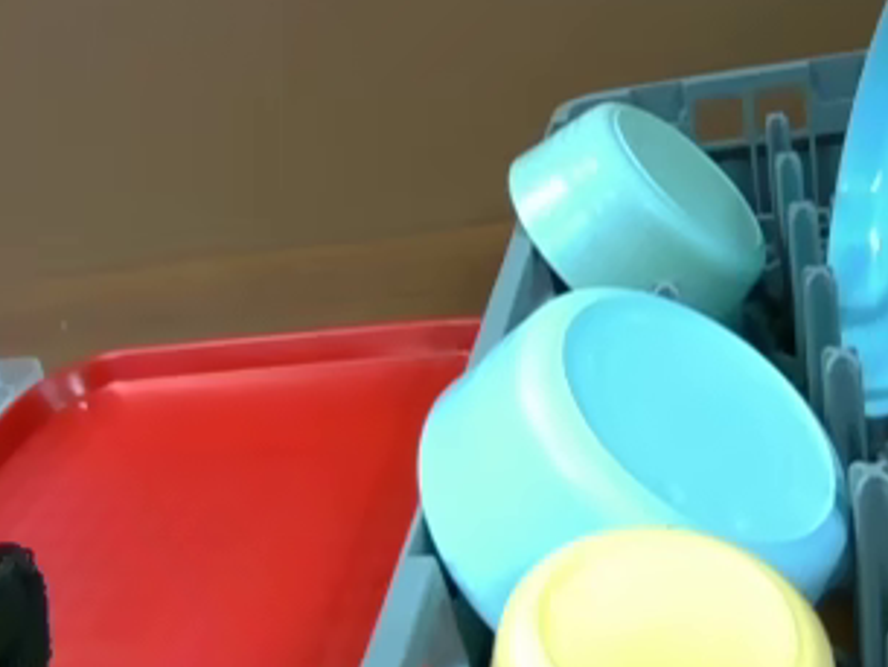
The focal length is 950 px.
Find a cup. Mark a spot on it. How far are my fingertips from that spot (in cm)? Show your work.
Where the fingertips would meet: pixel (493, 594), depth ≈ 9.5 cm
Cup: pixel (636, 216), depth ≈ 36.6 cm
Forward = object depth - fingertip depth = 36.6 - 9.5 = 27.1 cm
Right of the fingertips ≈ 5.5 cm
Down from the fingertips ≈ -4.7 cm
Total distance = sqrt(forward^2 + right^2 + down^2) = sqrt(27.1^2 + 5.5^2 + (-4.7)^2) = 28.0 cm
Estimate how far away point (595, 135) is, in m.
0.39
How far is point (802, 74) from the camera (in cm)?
49.4
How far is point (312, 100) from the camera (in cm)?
64.7
